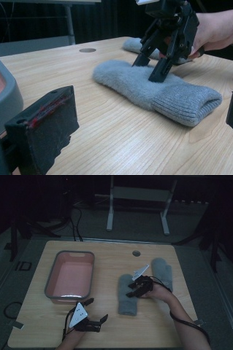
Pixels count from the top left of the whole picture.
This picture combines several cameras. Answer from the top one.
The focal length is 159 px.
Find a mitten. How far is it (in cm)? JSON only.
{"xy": [157, 87], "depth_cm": 22.9}
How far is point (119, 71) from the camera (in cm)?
25.6
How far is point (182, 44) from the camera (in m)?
0.229
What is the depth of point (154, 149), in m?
0.164
